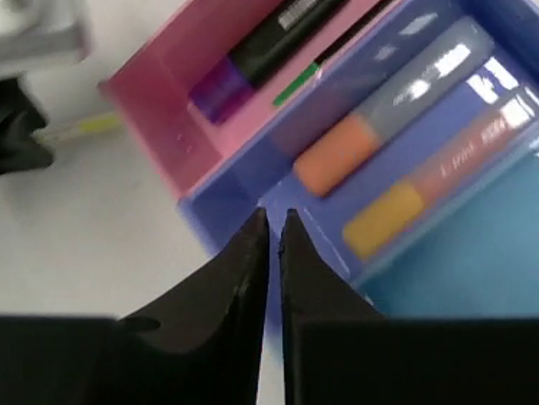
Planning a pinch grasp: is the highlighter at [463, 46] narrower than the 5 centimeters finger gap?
yes

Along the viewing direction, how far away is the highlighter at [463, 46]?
0.279 meters

